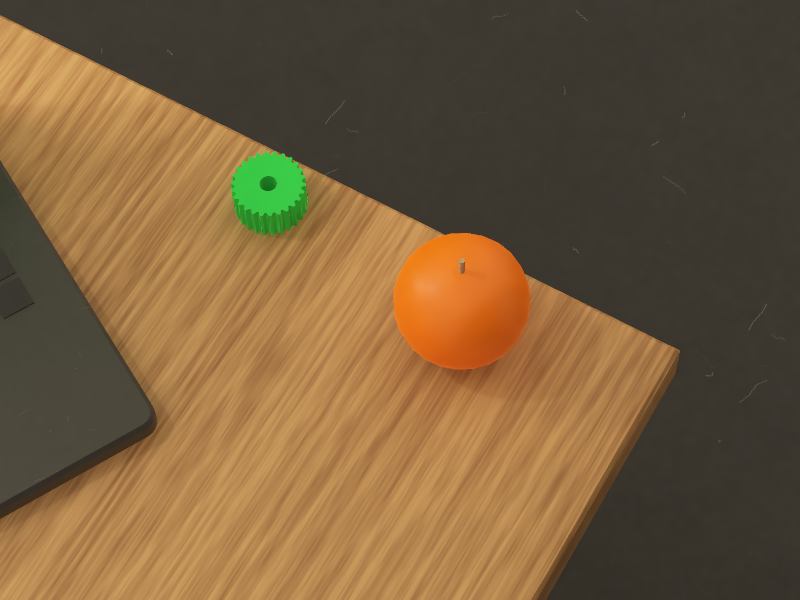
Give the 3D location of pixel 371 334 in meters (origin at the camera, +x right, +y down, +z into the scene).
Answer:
(-0.013, 0.016, 1.001)

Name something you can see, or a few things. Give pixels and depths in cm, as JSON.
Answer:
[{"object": "gear", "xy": [269, 193], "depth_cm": 101.5}]

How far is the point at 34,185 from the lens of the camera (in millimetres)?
1042

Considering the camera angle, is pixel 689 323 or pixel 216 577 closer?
pixel 216 577

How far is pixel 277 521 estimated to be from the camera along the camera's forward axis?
3.146 feet

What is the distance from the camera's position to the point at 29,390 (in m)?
0.978

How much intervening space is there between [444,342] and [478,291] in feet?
0.091

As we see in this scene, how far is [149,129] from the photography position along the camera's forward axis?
105.5 centimetres

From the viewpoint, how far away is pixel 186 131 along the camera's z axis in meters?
1.054

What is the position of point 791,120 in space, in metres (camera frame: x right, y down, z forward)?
(0.333, -0.153, 1.812)

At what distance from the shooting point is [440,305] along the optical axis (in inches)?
37.28

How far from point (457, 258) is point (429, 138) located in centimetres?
86.7

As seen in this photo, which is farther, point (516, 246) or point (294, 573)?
point (516, 246)

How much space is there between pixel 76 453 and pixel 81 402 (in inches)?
1.00

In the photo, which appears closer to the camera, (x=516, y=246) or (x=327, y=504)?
(x=327, y=504)

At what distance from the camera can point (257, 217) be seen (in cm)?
101.5

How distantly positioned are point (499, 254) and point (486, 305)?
2.7 cm

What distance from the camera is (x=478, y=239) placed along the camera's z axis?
0.964m
